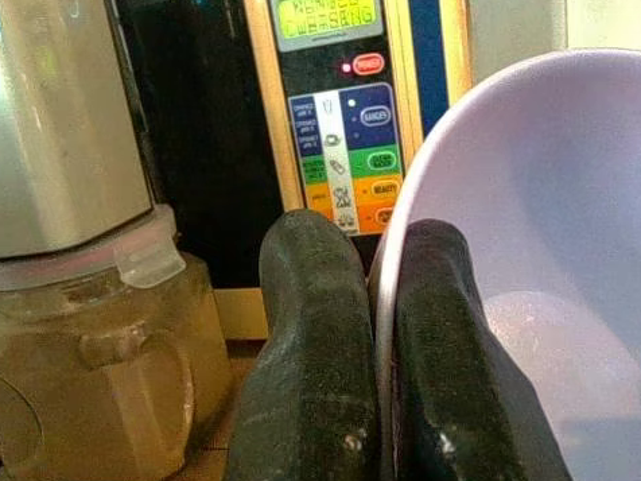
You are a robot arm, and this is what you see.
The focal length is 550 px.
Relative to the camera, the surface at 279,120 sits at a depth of 36.4 cm.
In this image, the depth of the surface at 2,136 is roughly 25.1 cm.
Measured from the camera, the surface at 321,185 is 37.2 cm away.
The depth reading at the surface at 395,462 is 6.9 cm.
